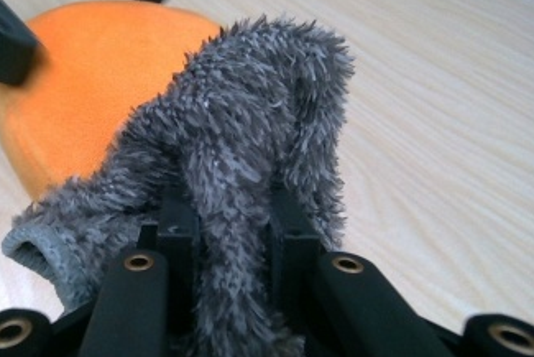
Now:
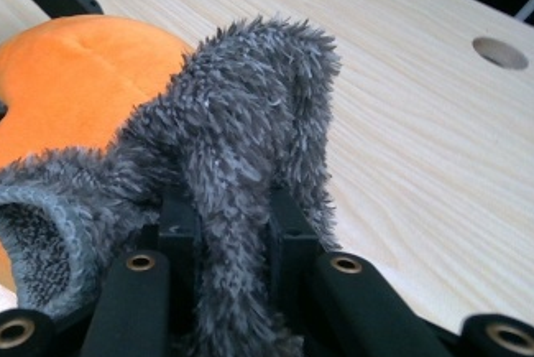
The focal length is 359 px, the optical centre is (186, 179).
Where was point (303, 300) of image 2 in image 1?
on the gripper
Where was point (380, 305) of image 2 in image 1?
on the gripper
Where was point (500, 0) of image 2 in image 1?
out of view
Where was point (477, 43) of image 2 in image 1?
out of view
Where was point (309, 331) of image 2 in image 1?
on the gripper
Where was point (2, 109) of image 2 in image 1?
moved
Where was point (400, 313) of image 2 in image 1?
on the gripper
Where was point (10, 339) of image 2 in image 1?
on the gripper
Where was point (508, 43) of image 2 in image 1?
out of view
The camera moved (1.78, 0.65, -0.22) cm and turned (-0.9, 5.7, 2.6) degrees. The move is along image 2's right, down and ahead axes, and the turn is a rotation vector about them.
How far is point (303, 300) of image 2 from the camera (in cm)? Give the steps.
Same point in image 1: it moves with the camera, so can't triangulate
Depth: about 7.4 cm
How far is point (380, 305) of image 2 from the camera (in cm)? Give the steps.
Same point in image 1: it moves with the camera, so can't triangulate
Depth: about 5.7 cm
